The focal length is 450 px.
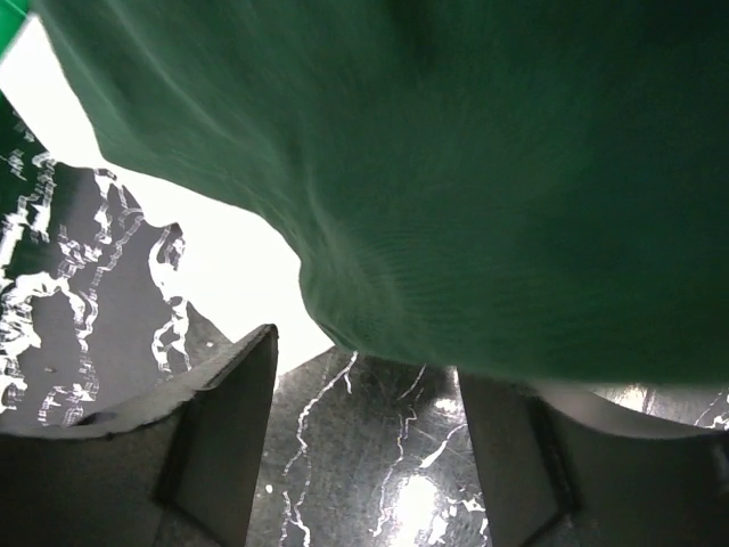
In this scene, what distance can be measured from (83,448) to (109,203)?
250mm

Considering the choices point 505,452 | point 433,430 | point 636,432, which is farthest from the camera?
point 433,430

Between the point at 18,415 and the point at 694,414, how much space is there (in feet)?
1.23

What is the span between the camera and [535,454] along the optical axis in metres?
0.08

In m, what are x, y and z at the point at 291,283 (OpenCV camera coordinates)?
(-0.043, 0.003, 0.249)

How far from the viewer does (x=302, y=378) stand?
24.6 centimetres

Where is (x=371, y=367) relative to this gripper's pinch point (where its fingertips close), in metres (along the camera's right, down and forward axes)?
(0.003, 0.029, 0.095)

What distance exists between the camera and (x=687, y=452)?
44 millimetres

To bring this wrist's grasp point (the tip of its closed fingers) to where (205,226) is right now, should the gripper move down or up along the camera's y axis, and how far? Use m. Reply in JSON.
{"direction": "up", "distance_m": 0.049}

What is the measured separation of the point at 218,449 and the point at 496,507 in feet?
0.21

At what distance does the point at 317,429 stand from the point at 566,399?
0.595ft

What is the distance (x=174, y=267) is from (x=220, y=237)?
0.03 meters

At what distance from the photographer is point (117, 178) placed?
0.852 ft

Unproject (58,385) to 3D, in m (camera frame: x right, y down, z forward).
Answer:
(-0.178, 0.062, 0.254)

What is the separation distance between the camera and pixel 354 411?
243 mm

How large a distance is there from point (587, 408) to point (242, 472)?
0.08m

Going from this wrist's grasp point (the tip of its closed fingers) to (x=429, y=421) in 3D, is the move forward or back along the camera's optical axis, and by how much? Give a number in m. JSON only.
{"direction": "forward", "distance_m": 0.091}

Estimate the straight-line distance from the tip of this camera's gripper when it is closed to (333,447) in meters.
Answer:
0.12

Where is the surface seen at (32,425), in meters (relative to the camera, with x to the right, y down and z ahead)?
(-0.193, 0.084, 0.253)

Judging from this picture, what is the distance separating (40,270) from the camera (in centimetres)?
25.9

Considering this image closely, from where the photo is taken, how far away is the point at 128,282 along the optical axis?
10.05 inches

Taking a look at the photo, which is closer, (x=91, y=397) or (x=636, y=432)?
(x=636, y=432)

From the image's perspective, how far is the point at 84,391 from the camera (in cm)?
25.3

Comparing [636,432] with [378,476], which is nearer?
[636,432]

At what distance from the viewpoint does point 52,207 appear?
26.1 centimetres

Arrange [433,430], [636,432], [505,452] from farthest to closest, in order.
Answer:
1. [433,430]
2. [505,452]
3. [636,432]

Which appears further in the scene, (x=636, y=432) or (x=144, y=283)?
(x=144, y=283)
